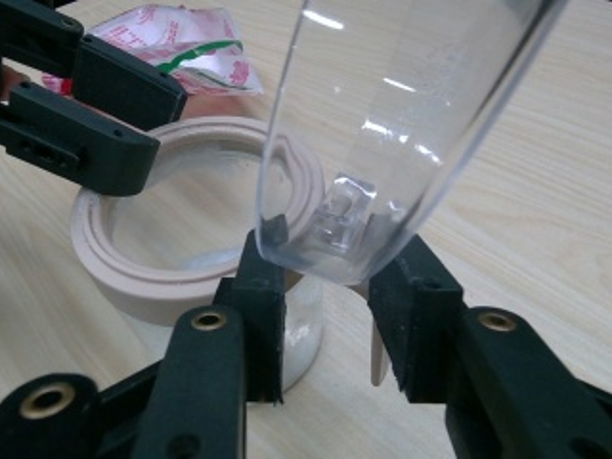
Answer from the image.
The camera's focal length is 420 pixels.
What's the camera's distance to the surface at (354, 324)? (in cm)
20.0
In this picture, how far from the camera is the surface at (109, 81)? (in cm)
14.9
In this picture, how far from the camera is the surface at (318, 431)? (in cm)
16.9
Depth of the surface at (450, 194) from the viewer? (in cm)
25.5
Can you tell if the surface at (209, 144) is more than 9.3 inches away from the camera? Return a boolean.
false
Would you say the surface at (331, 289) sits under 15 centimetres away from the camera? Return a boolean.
false
